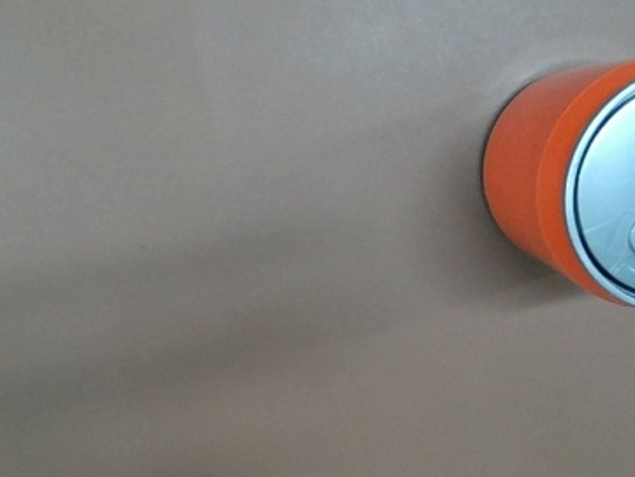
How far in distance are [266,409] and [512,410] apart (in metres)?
0.25

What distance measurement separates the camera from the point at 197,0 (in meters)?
0.61

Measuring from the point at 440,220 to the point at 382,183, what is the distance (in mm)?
66

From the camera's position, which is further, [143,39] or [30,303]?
[30,303]

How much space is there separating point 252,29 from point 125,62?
4.72 inches

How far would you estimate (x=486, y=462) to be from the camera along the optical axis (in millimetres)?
697

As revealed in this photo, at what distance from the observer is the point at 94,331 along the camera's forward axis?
67.9 cm

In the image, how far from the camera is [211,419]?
695 mm

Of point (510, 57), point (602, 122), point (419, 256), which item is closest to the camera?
point (602, 122)

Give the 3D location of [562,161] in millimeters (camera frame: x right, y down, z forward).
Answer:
(162, -51, 452)

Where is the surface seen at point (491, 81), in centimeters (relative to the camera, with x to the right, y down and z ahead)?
(15.8, -14.2, 62.1)

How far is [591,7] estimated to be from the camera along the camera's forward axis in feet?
1.99

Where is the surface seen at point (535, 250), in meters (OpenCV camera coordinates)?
(0.175, 0.010, 0.547)

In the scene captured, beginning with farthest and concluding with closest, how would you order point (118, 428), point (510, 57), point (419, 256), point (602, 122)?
point (118, 428) > point (419, 256) > point (510, 57) > point (602, 122)

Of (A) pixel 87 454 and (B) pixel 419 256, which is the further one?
(A) pixel 87 454

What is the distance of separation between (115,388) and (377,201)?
1.073 feet

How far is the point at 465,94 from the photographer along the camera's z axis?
62.4cm

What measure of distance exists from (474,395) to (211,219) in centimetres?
31.5

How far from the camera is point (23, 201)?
654 mm

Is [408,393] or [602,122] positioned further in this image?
[408,393]

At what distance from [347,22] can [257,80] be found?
0.10 meters

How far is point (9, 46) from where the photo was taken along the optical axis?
62.6 centimetres

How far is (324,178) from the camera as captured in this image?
2.109ft
